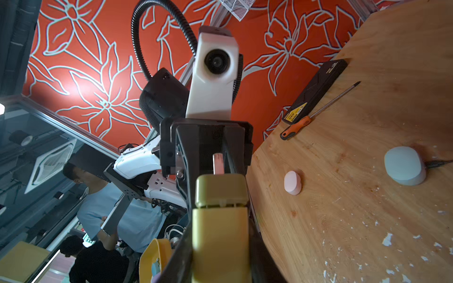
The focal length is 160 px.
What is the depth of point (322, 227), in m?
0.330
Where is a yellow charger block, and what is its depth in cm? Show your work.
Location: (220, 263)
Endpoints: (192, 244), (248, 244)
Apparent span = 248 - 192 = 56 px
Actual span ~ 2.6 cm
Distance from the camera = focal length * actual span / apparent span = 160 * 2.6 / 56 = 7.4 cm
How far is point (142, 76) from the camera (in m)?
0.632
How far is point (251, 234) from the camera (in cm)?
8.0
